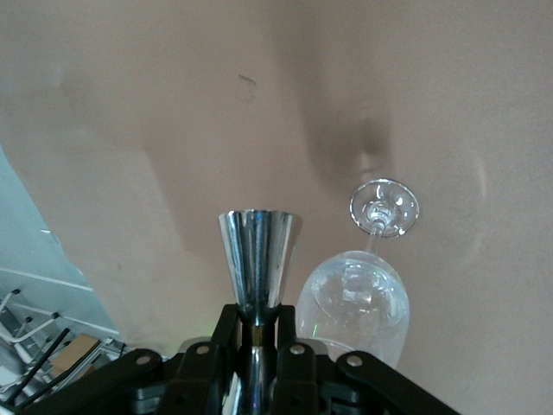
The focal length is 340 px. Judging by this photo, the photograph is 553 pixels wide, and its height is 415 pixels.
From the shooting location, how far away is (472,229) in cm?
32.2

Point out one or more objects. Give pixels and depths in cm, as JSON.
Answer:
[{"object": "shiny steel measuring cup", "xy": [257, 257], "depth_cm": 14.1}]

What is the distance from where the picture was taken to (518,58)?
0.242 meters

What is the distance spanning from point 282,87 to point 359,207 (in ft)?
0.477

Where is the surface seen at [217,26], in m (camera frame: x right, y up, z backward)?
(-0.059, 0.176, -0.317)

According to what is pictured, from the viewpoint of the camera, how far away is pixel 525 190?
0.285 metres

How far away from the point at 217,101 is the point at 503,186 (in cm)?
28.8

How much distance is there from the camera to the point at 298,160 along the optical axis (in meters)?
0.358

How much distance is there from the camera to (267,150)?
0.366m

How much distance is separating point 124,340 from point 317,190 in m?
0.687

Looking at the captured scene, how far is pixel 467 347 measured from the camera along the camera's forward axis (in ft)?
1.309

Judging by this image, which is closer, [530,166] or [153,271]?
[530,166]

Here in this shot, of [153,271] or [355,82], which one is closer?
[355,82]

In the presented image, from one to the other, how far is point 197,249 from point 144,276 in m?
0.168

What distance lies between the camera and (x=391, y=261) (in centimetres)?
37.8

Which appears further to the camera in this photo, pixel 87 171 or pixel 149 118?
pixel 87 171

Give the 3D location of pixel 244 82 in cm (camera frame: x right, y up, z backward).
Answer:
(-3.5, 12.9, -33.6)

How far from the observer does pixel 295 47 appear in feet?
0.981
